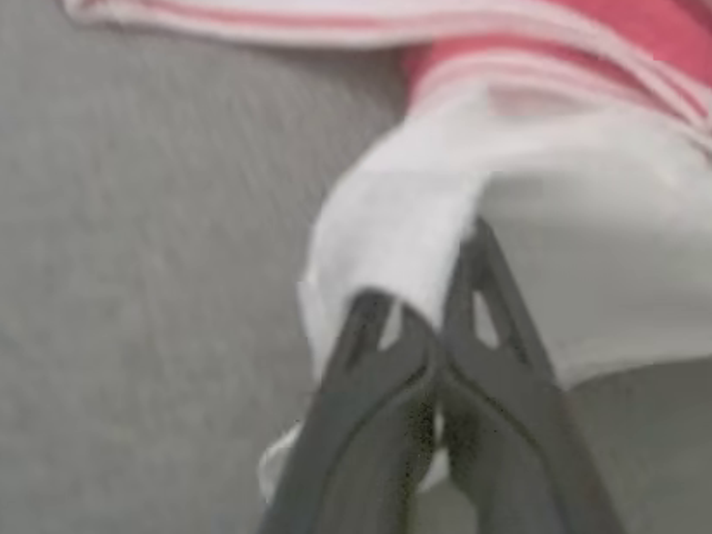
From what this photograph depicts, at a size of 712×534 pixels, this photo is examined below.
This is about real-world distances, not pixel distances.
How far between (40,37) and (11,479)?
3.66 inches

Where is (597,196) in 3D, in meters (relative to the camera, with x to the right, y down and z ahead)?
(0.039, -0.011, 0.133)

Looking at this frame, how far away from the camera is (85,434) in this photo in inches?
5.47

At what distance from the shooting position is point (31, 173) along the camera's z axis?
0.160 m

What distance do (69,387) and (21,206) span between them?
0.036 meters

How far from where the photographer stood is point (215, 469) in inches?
5.61

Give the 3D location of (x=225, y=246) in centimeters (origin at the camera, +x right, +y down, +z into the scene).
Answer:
(-2.4, -0.4, 16.5)

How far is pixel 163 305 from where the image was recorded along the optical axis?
15.4cm

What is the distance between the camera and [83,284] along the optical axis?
0.497ft

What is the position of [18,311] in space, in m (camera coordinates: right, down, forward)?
(-0.055, 0.007, 0.145)

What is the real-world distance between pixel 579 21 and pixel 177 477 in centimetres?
12.5

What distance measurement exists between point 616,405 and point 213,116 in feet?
0.341

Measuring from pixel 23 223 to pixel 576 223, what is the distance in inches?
3.77

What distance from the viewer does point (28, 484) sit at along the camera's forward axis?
0.133 m

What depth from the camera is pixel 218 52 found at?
19.3 cm

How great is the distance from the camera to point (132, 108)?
0.576 feet

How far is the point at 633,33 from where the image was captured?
0.189m

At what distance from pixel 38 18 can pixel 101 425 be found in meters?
0.092
